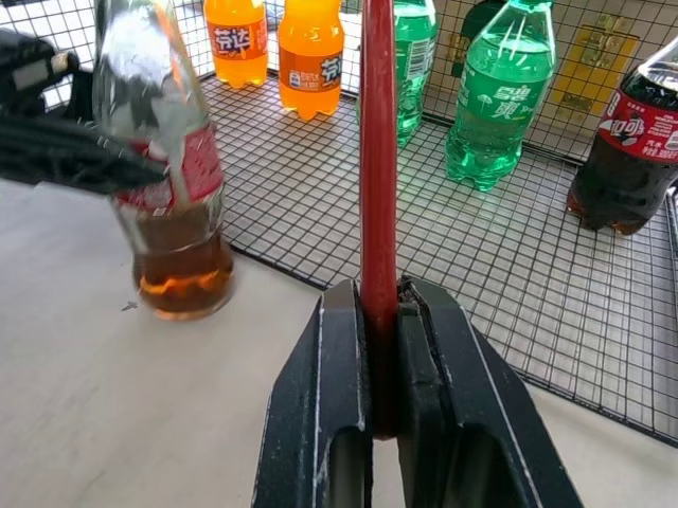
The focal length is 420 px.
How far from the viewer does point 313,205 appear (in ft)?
1.078

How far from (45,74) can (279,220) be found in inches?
6.38

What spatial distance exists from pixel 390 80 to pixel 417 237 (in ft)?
0.785

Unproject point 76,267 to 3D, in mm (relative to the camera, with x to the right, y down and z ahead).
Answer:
(-166, 10, 269)

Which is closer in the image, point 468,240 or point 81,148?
point 81,148

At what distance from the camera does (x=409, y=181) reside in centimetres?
36.3

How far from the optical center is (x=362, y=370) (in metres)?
0.064

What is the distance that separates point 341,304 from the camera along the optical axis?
80 millimetres

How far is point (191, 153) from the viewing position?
18.8 centimetres

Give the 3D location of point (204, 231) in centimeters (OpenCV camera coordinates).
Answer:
(-6.6, -1.1, 21.5)

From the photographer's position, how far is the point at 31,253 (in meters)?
0.275

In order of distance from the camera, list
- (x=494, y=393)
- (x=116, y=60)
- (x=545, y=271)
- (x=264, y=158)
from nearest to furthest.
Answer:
1. (x=494, y=393)
2. (x=116, y=60)
3. (x=545, y=271)
4. (x=264, y=158)

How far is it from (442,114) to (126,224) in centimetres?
34.3

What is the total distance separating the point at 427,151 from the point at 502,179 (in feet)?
0.242

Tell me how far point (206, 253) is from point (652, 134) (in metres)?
0.286

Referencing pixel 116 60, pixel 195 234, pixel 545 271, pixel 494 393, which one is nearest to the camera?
pixel 494 393

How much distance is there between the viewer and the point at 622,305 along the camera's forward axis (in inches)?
10.79

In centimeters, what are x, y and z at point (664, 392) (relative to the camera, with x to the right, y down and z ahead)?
(18.4, 7.8, 22.9)

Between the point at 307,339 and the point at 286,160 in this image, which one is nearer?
the point at 307,339

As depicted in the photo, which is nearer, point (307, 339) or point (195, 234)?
point (307, 339)

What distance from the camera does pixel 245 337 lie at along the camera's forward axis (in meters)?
0.239

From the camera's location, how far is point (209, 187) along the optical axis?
0.670 feet

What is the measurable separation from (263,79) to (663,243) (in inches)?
16.06
